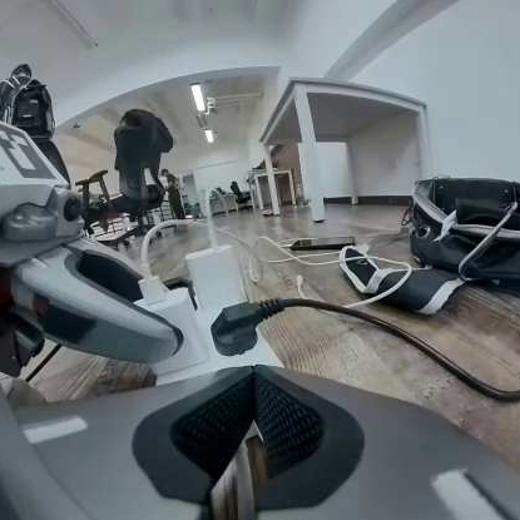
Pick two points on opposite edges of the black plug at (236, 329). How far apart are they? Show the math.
Physical size ~ 4.9 cm
Edges: (219, 352), (257, 303)
Size in the image = sqrt((257 - 219)**2 + (352 - 303)**2) = 62 px
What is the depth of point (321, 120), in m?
1.13
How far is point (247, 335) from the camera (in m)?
0.14
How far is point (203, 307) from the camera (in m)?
0.21
